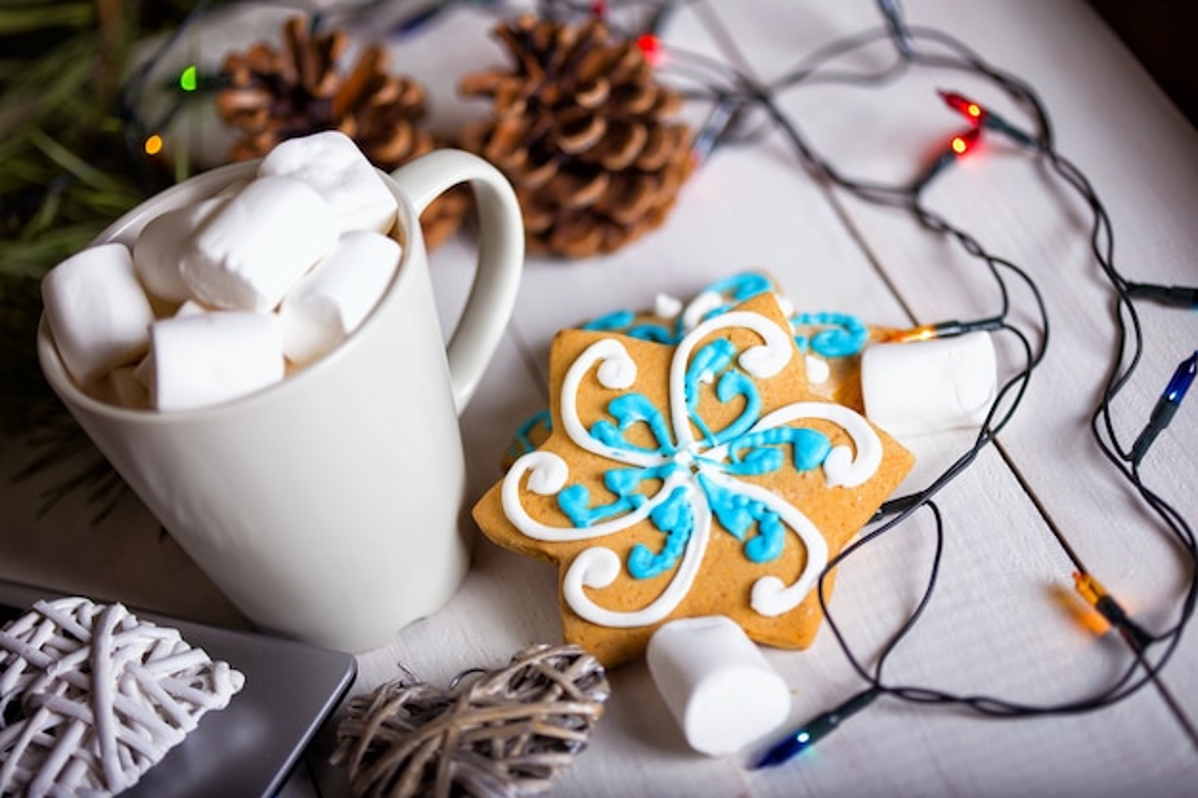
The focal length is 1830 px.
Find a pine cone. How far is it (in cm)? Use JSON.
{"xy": [332, 106], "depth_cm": 51.4}
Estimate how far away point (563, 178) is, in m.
0.502
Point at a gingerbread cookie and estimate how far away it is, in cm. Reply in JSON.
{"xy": [689, 481], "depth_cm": 42.2}
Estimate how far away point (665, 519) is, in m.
0.416
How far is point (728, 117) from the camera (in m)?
0.540
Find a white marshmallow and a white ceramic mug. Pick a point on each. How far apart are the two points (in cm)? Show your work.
White marshmallow: pixel (259, 245), depth ≈ 36.8 cm
White ceramic mug: pixel (330, 437), depth ≈ 37.8 cm
Gap across the image ≈ 4.1 cm
Depth gap = 37.8 − 36.8 = 1.0 cm
Total distance = √(gap across the image² + depth gap²) = √(4.1² + 1.0²) = 4.2 cm
